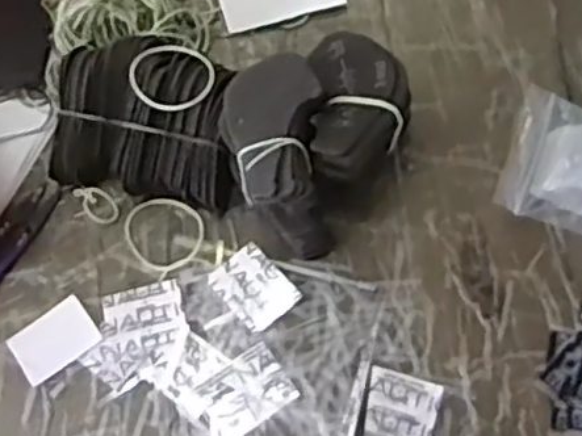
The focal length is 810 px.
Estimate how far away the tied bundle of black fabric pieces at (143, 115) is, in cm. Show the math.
Edges: (49, 162), (232, 162)
Real span ≈ 11.7 cm
Span in pixels = 232 - 49 = 183 px
Distance from the camera = focal length · real span / span in pixels = 810 · 11.7 / 183 = 51.8 cm
